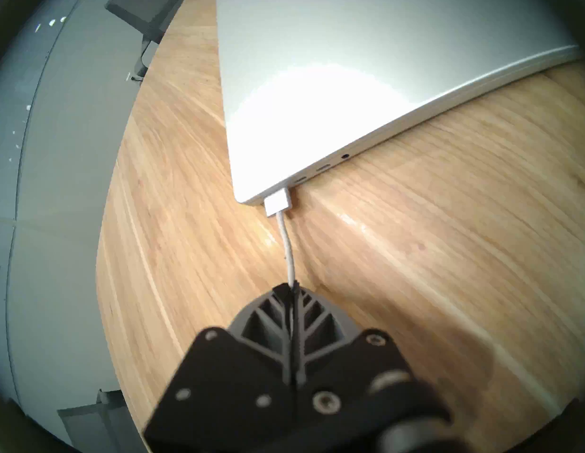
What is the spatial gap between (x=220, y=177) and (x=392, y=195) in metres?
0.14

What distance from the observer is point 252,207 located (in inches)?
6.33

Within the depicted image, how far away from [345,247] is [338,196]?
2.7 cm

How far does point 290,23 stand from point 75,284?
96.51 inches

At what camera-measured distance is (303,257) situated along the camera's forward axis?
131mm

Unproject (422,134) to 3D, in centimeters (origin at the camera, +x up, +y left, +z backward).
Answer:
(4.2, -5.8, -9.7)

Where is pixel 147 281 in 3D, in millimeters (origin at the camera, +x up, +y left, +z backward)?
(-68, 179, -268)

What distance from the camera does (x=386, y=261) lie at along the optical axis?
103 mm

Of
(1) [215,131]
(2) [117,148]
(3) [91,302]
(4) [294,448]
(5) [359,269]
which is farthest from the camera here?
(2) [117,148]

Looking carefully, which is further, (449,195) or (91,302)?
(91,302)

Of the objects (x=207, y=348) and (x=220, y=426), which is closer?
(x=220, y=426)

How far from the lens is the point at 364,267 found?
0.357ft

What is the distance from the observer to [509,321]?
0.07 metres

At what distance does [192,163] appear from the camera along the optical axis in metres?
0.22

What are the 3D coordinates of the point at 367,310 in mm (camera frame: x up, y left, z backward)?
(-40, -35, -106)

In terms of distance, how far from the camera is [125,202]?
357mm

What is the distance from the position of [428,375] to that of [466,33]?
0.14 m

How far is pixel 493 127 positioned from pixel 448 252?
55mm

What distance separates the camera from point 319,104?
11.4 cm

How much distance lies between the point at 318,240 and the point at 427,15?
0.12 metres

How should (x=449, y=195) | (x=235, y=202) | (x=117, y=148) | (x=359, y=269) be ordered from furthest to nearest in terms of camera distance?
1. (x=117, y=148)
2. (x=235, y=202)
3. (x=359, y=269)
4. (x=449, y=195)

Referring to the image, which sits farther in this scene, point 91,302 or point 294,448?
point 91,302

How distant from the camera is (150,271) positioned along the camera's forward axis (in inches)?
10.39
